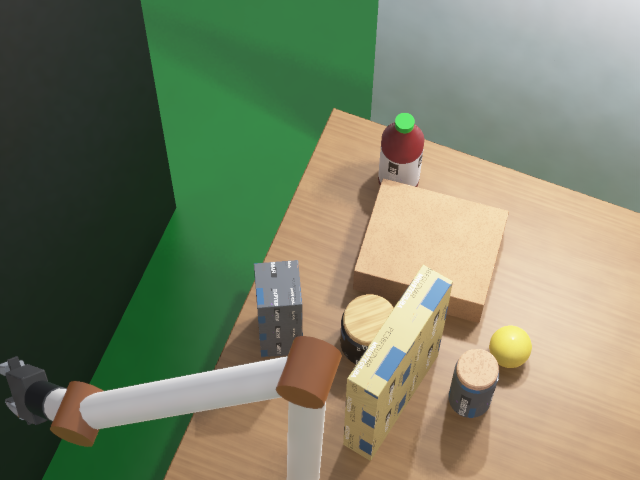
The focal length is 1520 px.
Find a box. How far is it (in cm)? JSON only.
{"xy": [278, 306], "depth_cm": 225.1}
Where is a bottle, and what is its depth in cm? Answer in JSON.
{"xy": [401, 151], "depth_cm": 242.8}
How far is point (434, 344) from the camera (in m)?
2.328
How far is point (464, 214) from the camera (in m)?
2.459
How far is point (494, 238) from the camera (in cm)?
244.1
